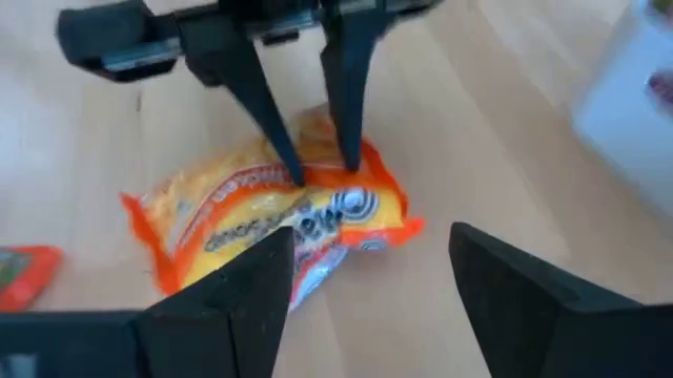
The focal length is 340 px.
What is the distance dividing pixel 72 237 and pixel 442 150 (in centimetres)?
23.5

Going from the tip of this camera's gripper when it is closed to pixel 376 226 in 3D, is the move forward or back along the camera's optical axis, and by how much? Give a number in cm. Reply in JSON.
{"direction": "forward", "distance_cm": 5.7}

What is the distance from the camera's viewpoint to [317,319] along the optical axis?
178mm

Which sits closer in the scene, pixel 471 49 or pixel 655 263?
pixel 655 263

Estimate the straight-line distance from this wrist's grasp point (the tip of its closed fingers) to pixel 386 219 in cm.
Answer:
5.8

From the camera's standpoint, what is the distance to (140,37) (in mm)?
135

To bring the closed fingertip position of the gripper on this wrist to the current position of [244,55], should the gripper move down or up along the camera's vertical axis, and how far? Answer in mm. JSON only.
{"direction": "up", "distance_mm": 78}

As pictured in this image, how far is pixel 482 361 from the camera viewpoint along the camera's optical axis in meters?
0.17

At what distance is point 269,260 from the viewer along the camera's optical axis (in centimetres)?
8.1

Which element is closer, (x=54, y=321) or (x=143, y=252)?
(x=54, y=321)

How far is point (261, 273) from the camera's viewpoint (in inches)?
2.94

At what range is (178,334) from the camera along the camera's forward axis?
0.04 metres

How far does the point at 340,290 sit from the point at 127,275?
11.9cm

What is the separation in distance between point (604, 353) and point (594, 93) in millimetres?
210

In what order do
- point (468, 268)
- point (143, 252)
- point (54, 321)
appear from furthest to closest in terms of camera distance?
point (143, 252), point (468, 268), point (54, 321)

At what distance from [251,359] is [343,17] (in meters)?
0.14

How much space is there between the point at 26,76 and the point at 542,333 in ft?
1.19

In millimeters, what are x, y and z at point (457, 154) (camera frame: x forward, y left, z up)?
(224, -80, 23)

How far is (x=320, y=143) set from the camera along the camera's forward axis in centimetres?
19.7

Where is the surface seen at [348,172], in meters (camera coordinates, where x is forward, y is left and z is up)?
(0.180, -0.006, 0.009)

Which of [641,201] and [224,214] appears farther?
[641,201]

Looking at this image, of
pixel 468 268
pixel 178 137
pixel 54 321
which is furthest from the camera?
pixel 178 137

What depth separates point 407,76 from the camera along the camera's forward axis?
0.26 metres

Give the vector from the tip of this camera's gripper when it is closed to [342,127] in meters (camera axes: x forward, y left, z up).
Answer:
(0.067, 0.008, 0.050)

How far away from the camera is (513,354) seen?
0.242 feet

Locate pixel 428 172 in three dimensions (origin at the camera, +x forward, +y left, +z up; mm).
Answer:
(218, -59, 11)

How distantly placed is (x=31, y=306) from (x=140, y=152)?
0.343ft
